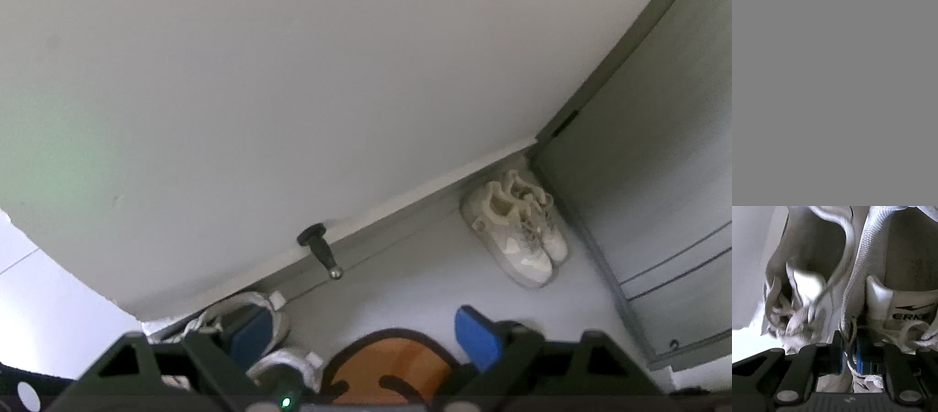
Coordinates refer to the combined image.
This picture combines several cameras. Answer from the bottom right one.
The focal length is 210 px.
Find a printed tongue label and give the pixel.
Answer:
(911,311)

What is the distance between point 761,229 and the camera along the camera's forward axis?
197mm

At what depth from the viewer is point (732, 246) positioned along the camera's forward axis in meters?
0.180

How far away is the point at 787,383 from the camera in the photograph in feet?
0.221

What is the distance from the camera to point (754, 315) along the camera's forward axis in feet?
0.784

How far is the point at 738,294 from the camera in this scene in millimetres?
212

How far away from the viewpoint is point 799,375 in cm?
7.3

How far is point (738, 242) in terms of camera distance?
0.602 feet

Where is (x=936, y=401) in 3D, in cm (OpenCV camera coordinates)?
(3.0, 2.9, 5.4)

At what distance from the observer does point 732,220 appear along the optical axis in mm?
167

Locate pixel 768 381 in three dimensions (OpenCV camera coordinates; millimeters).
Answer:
(-25, 28, 73)

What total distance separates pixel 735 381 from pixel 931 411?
0.065 m
